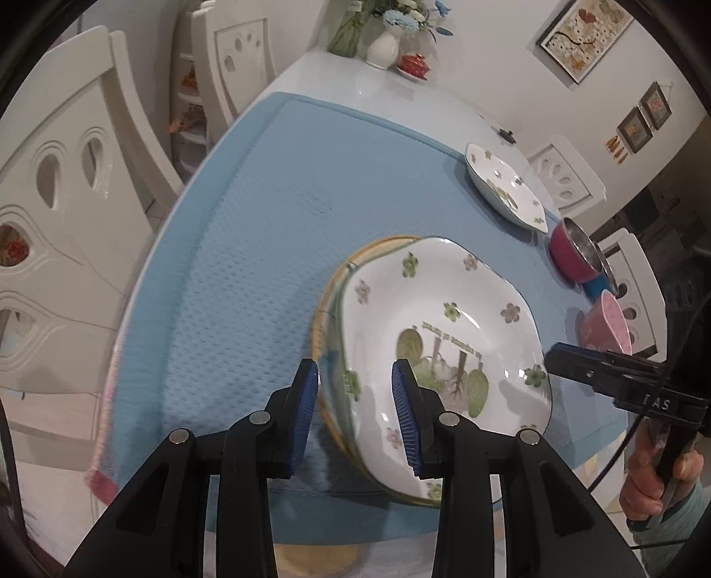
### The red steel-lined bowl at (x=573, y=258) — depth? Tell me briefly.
32.4 cm or so.

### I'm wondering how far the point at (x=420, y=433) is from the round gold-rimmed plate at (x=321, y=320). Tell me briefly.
Around 8.1 cm, point to point.

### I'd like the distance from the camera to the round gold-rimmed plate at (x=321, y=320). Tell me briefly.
The camera is 14.0 cm from the round gold-rimmed plate at (x=321, y=320).

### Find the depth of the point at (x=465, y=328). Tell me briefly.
Somewhere near 20.4 cm.

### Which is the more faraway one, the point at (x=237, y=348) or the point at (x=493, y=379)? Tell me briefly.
The point at (x=493, y=379) is the more distant one.

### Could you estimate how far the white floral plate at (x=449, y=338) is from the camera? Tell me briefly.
Approximately 19.5 cm.

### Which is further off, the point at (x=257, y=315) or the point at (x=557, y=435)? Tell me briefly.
The point at (x=557, y=435) is the more distant one.

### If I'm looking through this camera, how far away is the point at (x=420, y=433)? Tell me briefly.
About 7.4 cm.

